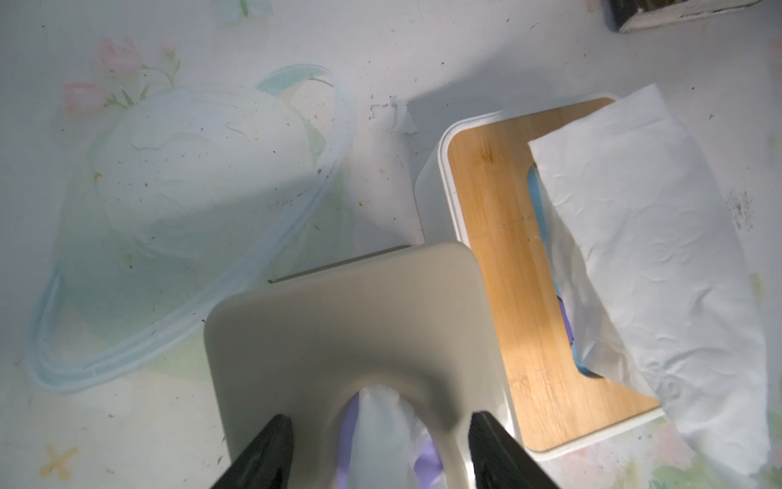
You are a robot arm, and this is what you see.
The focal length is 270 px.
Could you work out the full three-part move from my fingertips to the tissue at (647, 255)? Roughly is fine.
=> Right by 10 centimeters, up by 4 centimeters, forward by 3 centimeters.
